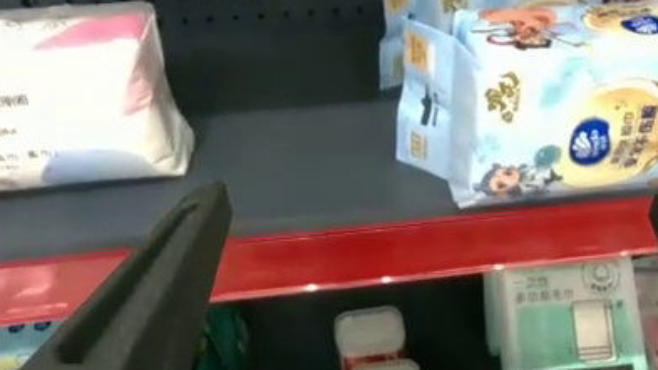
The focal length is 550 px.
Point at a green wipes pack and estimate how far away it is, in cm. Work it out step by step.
Location: (573, 349)
Endpoints: (502, 350), (641, 334)
Apparent span = √((641 - 502)² + (350 - 334)²) = 140 px
Actual span ≈ 17.9 cm
Distance = focal length · actual span / apparent span = 550 · 17.9 / 140 = 70.3 cm
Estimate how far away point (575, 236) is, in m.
0.358
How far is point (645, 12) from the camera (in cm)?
31.6
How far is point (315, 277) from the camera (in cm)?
34.7
